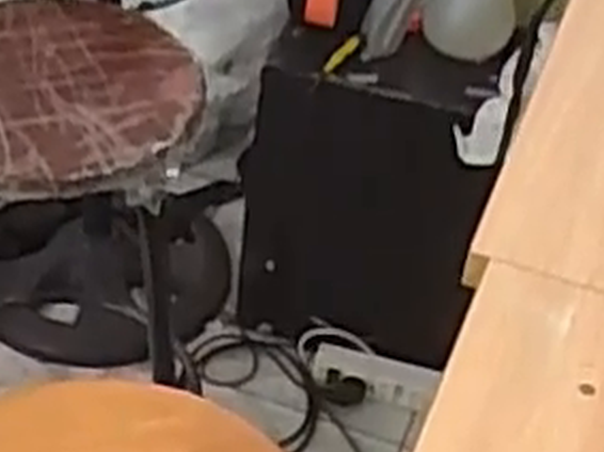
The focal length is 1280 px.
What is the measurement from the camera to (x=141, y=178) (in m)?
1.119

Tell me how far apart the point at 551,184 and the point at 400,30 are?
0.744 meters

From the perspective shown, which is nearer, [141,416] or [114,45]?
[141,416]

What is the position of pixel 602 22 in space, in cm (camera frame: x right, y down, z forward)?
(21.2, -14.4, 91.9)

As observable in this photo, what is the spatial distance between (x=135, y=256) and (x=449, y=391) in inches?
43.24

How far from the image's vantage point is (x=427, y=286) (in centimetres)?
160.7

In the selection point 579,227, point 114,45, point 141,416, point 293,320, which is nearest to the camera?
point 579,227

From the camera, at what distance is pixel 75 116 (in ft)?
3.682

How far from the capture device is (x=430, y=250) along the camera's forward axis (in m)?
1.584

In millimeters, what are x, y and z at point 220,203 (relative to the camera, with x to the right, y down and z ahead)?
(-122, -34, 1918)

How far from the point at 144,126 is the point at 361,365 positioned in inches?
25.96

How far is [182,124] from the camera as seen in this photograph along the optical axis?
1.118 m

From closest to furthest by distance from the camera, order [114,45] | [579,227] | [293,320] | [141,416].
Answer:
[579,227] → [141,416] → [114,45] → [293,320]

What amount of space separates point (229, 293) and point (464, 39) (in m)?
0.447

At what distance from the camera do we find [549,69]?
0.874 m

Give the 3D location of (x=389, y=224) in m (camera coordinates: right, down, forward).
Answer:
(0.107, -0.001, 1.580)

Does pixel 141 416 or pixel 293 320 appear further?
pixel 293 320

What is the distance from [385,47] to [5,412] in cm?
80.2

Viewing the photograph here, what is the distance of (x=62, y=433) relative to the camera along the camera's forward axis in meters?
0.827

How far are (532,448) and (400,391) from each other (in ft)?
3.411

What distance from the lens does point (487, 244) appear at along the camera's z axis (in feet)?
2.448

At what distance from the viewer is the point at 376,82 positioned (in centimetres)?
146.0
